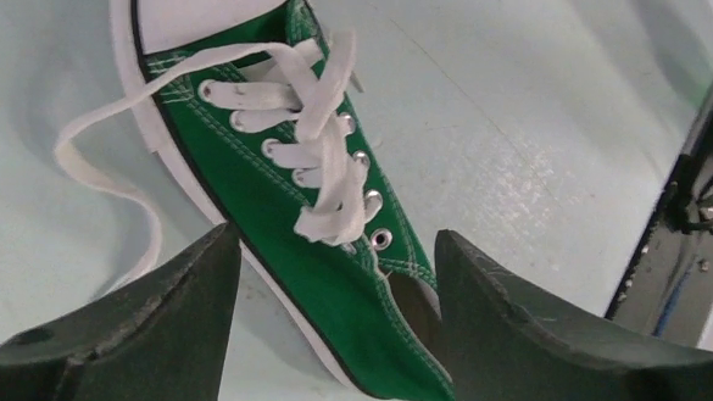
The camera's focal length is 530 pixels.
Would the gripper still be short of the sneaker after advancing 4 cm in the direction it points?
yes
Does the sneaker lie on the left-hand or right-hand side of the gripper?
left
